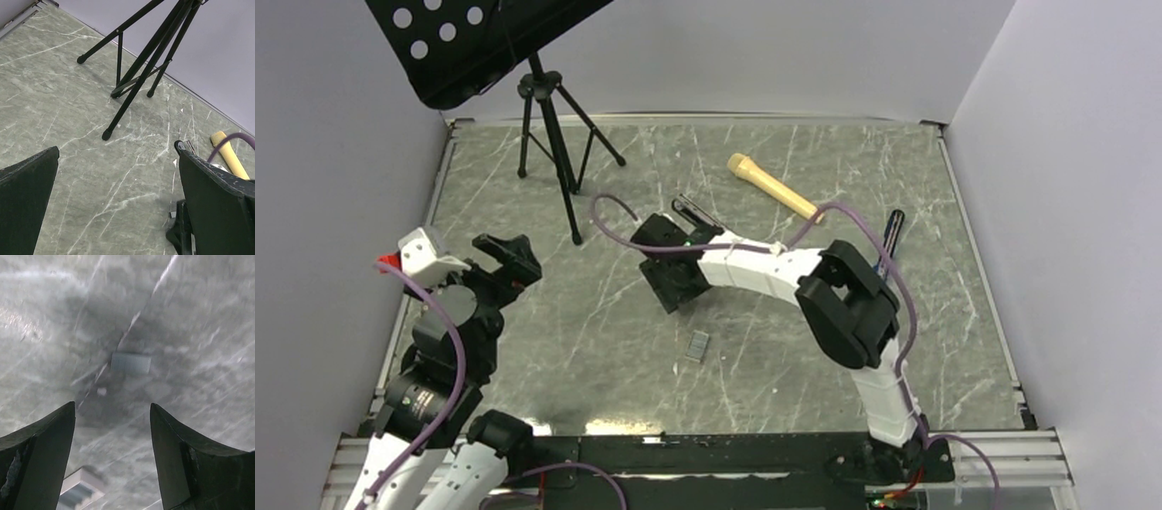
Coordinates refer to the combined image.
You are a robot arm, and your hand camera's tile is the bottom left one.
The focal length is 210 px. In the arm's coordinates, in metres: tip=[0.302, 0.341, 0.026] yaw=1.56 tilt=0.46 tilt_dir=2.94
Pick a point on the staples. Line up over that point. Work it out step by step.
Staples: at (130, 363)
Going straight down, the gripper lands at: (110, 400)
Offset right in the picture ≈ 0.014 m
Offset up in the picture ≈ 0.029 m
Picture right, in the arm's axes = (cos(yaw), sin(yaw)) = (cos(1.56), sin(1.56)) = (0.011, 1.000)
Picture up, in the arm's axes = (-sin(yaw), cos(yaw)) = (-1.000, 0.011)
Move = offset right * picture right + offset up * picture up = 0.014 * (0.011, 1.000) + 0.029 * (-1.000, 0.011) = (-0.029, 0.014) m
Target = tip + move = (0.302, 0.341) + (-0.029, 0.014) = (0.273, 0.355) m
Length of the move = sqrt((-0.029)^2 + 0.014^2) = 0.032 m
Lined up already (within 0.02 m)? 0.032 >= 0.02, so no
